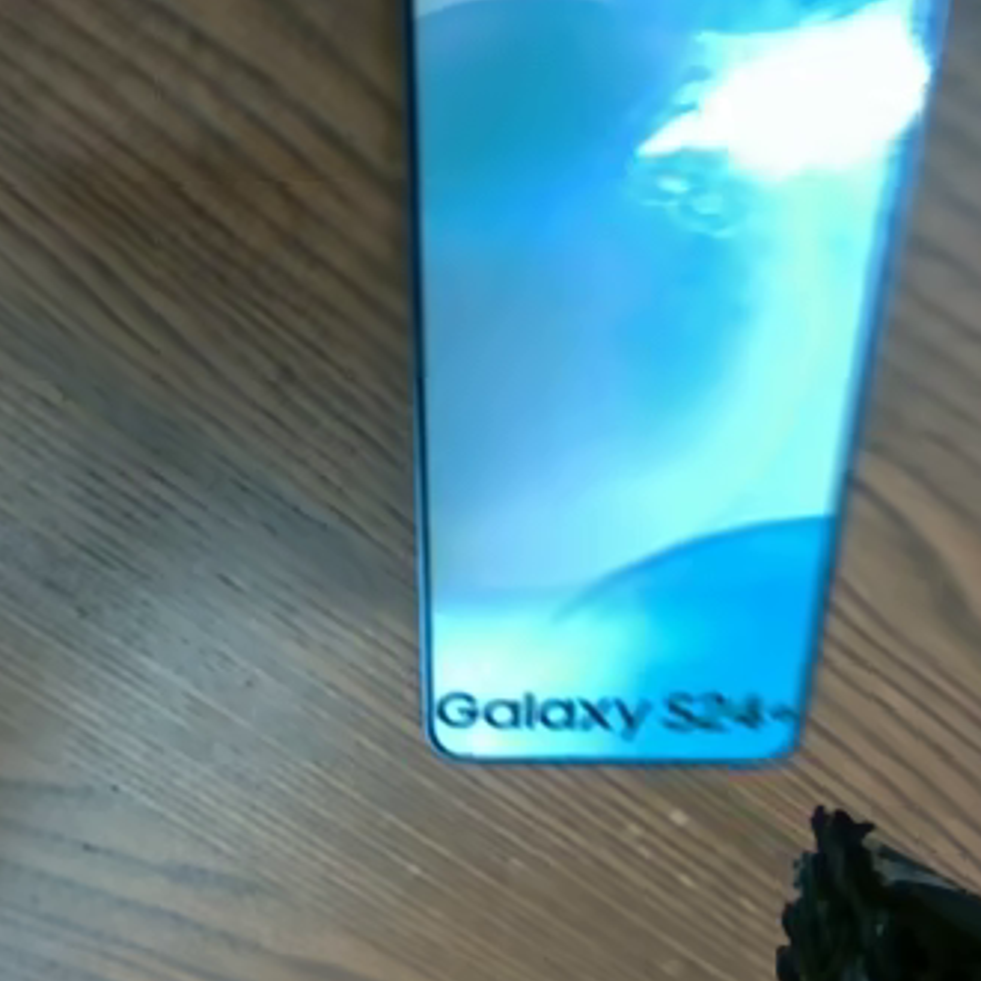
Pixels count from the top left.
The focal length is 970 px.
Question: How far would my fingertips travel in a straight line to get to the phone at pixel x=646, y=381? In inches, please. Return JSON.
Answer: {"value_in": 4.1}

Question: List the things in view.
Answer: A blue phone or phone-like item labelled "Galaxy S24+", a wood-grain surface and part of a dark gripper.

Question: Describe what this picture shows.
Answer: A slim, shiny blue item with rounded corners and "Galaxy S24+" printed at its lower end lies on a brown wood-grain surface, with a dark gripper part in the bottom right corner.

